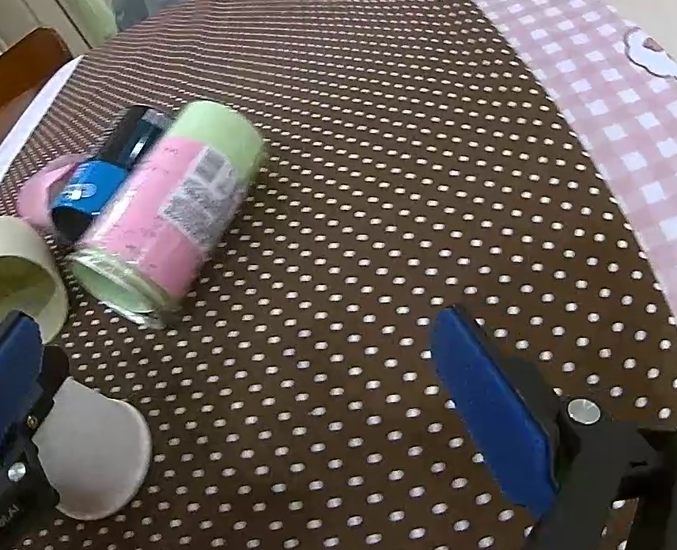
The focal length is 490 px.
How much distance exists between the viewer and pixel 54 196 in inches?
12.57

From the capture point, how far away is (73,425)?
185mm

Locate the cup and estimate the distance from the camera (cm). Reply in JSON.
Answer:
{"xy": [96, 458], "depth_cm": 19.2}

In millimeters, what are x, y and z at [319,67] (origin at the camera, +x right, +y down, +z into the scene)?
(-13, -174, 388)

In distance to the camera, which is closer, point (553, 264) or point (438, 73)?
point (553, 264)

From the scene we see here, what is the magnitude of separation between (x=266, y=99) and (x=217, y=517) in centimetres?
32.3

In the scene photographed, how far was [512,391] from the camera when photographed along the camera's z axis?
8.7 centimetres

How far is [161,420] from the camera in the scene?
0.765 feet

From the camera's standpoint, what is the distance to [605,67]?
0.867ft

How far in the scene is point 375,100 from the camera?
1.089 ft

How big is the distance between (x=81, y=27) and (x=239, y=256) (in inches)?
96.40

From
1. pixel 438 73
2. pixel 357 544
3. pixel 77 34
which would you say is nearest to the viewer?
pixel 357 544

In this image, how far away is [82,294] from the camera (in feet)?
1.033

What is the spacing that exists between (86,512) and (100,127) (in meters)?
0.440

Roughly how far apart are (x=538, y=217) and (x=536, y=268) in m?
0.030

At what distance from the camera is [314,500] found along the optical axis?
186mm

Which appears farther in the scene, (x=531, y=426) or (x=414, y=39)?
(x=414, y=39)

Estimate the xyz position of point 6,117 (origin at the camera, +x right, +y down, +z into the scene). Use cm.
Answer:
(-62.1, -27.9, 73.1)
